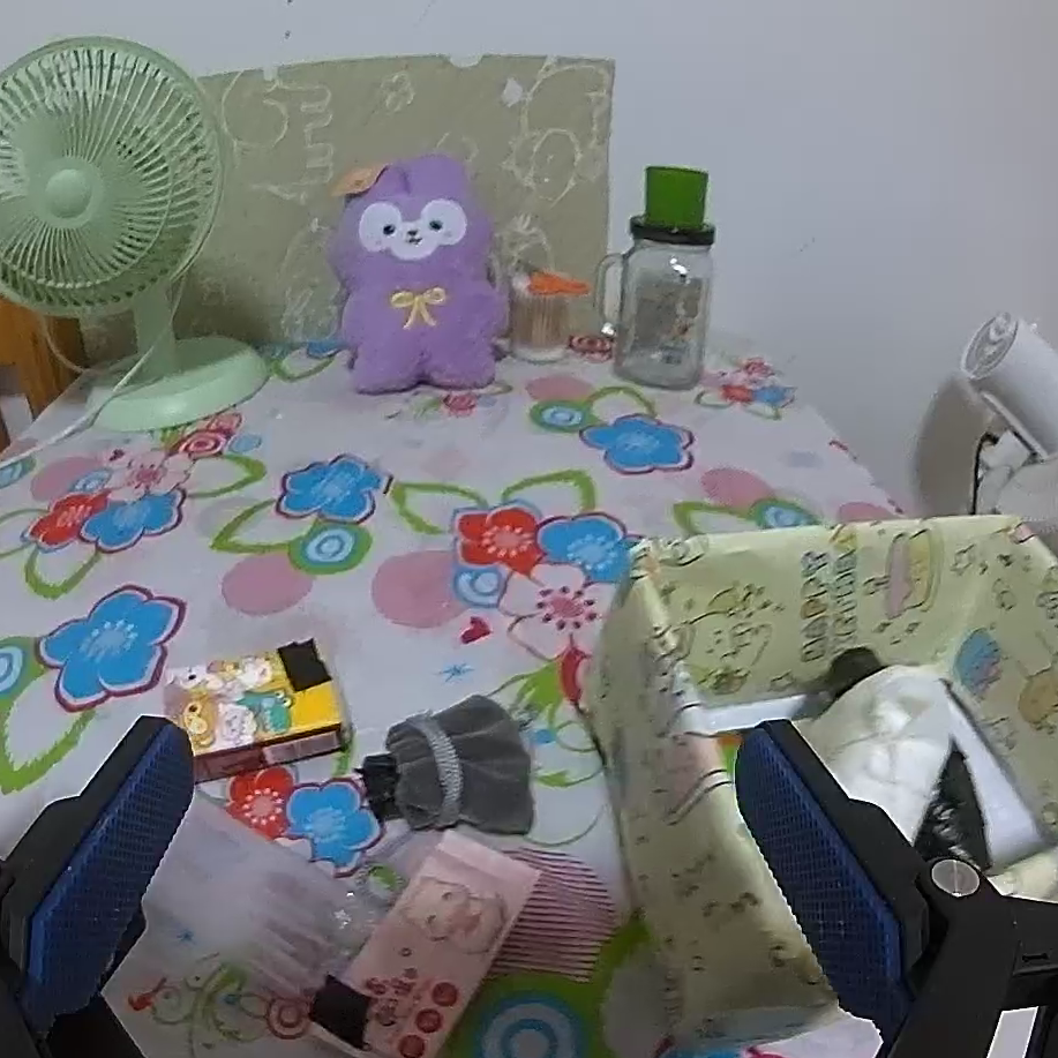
Exceeds 6 inches in width: the grey drawstring pouch @ (x=452, y=767)?
Nope
Which is nearest the camera out of the grey drawstring pouch @ (x=452, y=767) and the white fan @ (x=1042, y=471)?
The grey drawstring pouch
Give the 3D distance separating the grey drawstring pouch @ (x=452, y=767) and the white fan @ (x=1042, y=471). In inches, please.
Around 28.8 inches
